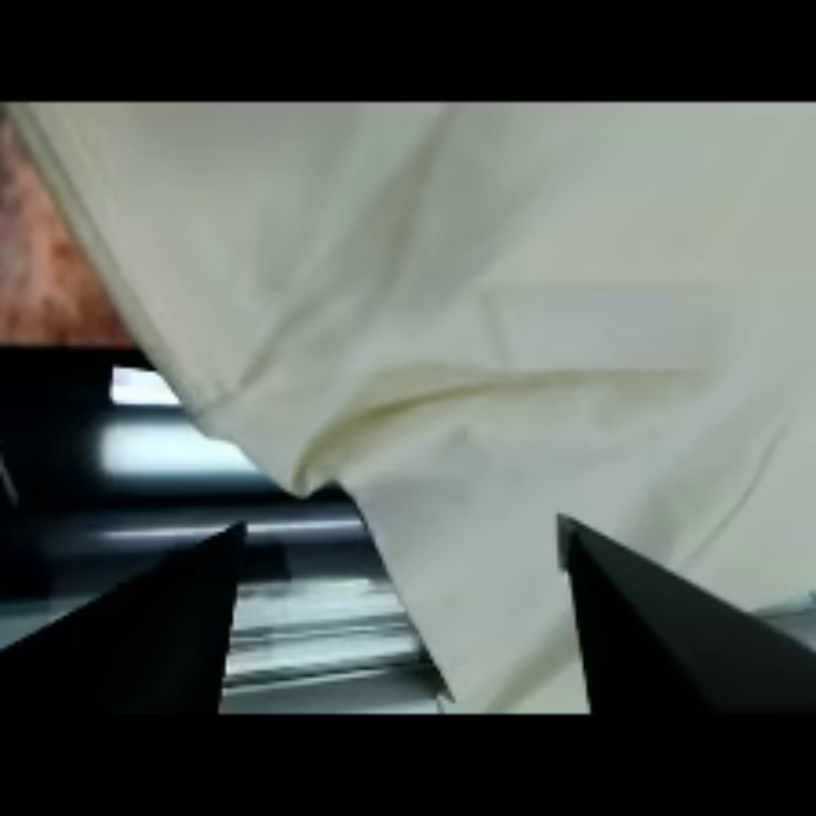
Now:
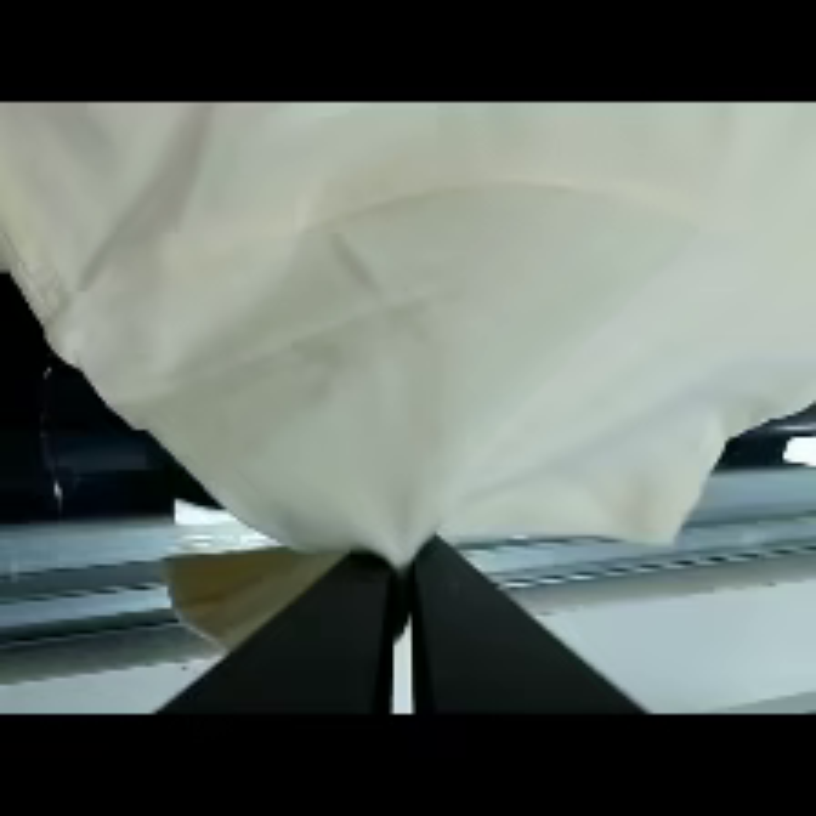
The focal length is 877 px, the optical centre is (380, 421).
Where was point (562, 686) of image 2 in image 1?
on the gripper
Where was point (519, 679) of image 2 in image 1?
on the gripper
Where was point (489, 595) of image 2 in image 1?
on the gripper
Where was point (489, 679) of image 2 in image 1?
on the gripper
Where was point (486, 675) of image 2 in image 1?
on the gripper
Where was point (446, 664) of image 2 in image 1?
on the gripper
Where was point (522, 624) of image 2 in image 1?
on the gripper
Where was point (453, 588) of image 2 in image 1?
on the gripper
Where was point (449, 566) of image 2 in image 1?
on the gripper
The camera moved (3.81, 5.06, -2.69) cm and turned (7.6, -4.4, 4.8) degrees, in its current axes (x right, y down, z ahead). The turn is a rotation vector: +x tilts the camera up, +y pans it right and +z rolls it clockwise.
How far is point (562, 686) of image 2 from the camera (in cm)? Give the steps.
Same point in image 1: it moves with the camera, so can't triangulate
Depth by eye ≈ 11.1 cm
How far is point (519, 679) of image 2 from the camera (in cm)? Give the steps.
Same point in image 1: it moves with the camera, so can't triangulate
Depth by eye ≈ 11.2 cm
